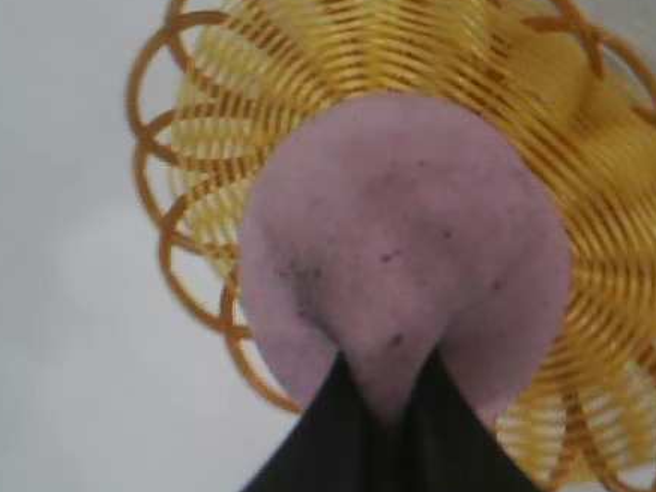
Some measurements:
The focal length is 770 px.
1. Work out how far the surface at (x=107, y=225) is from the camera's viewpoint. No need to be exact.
26 centimetres
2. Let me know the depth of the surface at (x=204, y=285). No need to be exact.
24 centimetres
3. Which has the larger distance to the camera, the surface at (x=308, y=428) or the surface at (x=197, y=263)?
the surface at (x=197, y=263)
